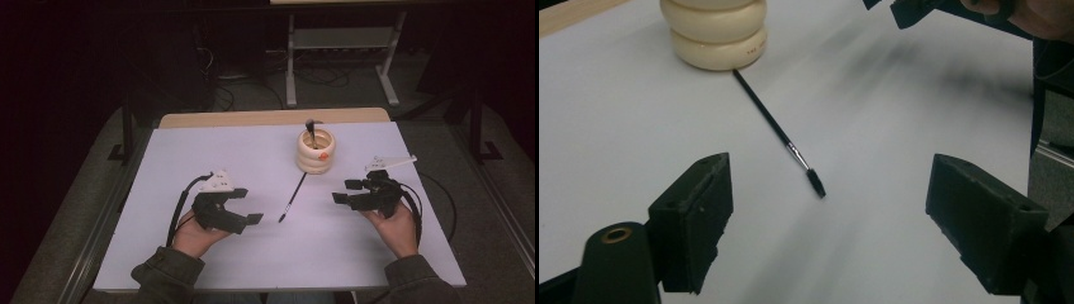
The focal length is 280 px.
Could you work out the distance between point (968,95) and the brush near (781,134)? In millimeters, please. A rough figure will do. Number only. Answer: 226
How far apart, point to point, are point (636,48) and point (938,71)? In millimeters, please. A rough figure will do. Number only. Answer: 350
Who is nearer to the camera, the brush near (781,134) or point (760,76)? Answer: brush near (781,134)
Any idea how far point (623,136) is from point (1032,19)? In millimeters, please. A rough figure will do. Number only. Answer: 378
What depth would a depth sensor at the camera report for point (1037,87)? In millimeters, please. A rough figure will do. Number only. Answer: 346
